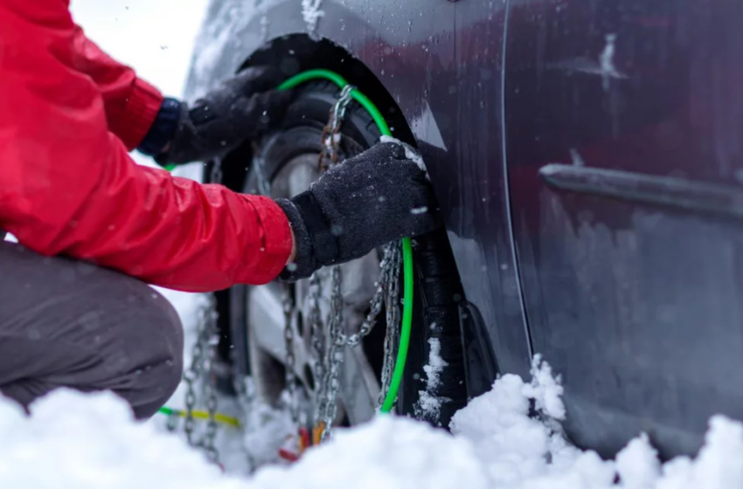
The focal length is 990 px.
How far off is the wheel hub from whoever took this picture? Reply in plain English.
The wheel hub sits about 1.63 metres away.
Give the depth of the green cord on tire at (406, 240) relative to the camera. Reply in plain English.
Estimated at 1.31 metres.
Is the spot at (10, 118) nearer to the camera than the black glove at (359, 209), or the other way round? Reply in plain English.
The spot at (10, 118).
